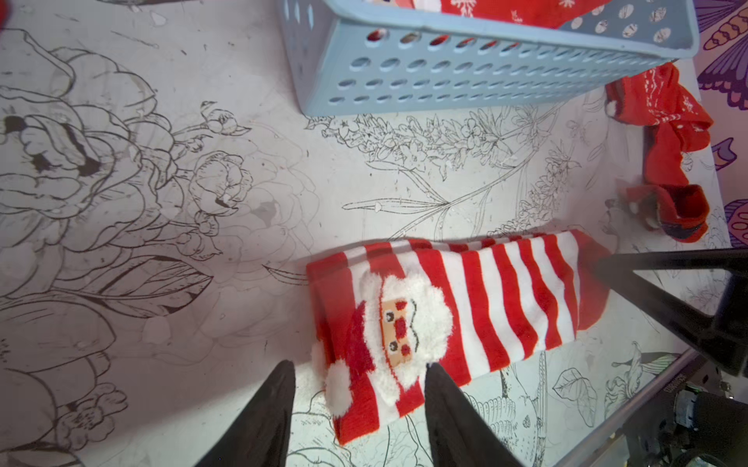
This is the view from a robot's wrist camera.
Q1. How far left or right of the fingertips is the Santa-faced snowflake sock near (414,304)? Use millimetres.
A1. It comes to 30 millimetres to the right.

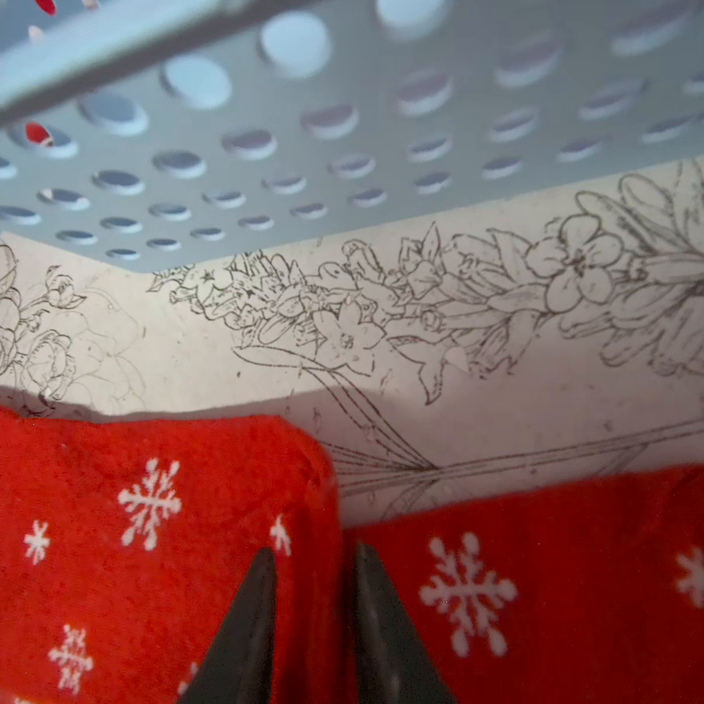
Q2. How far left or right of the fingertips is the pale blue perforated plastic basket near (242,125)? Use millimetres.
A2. It comes to 12 millimetres to the left.

